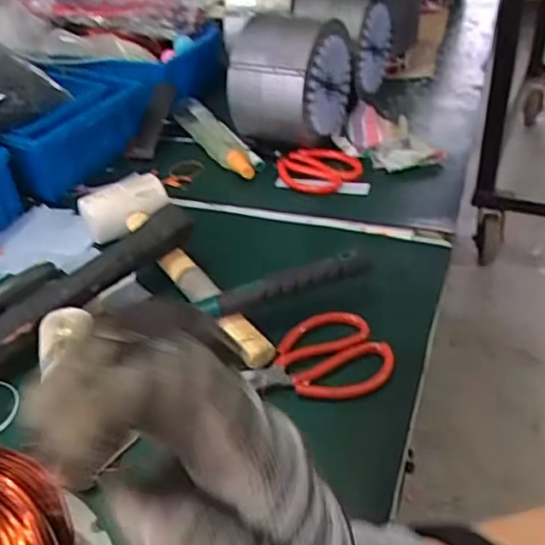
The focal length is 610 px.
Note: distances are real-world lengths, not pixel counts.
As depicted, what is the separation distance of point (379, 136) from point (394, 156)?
44mm

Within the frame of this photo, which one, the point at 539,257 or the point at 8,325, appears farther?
the point at 539,257

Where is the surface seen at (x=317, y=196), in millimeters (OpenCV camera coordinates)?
(52, -87, 699)

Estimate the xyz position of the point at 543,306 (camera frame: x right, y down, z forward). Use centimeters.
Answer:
(70.8, 8.9, 158.9)

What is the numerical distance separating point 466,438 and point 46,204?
984 millimetres

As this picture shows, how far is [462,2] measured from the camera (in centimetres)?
134.3

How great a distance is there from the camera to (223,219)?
2.244ft

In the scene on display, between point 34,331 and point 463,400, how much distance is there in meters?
1.097

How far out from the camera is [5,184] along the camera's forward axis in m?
0.663

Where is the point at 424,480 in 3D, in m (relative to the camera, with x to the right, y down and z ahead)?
(0.294, 0.401, 1.166)

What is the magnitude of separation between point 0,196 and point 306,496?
602mm

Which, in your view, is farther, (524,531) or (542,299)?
(542,299)

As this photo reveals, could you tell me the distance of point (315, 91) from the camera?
2.373 ft

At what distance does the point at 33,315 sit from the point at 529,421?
3.870ft

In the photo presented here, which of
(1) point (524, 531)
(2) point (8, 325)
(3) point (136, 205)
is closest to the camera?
(1) point (524, 531)

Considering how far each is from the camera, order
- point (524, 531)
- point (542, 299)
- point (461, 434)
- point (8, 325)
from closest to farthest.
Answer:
point (524, 531)
point (8, 325)
point (461, 434)
point (542, 299)

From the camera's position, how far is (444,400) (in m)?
1.363

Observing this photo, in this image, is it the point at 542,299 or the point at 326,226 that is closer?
the point at 326,226

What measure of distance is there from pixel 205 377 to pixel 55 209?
62.3cm

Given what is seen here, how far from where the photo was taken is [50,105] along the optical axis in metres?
0.706

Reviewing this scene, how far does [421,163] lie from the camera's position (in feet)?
2.436

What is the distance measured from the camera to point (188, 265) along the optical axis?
0.573m

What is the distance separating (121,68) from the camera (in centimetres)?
80.2
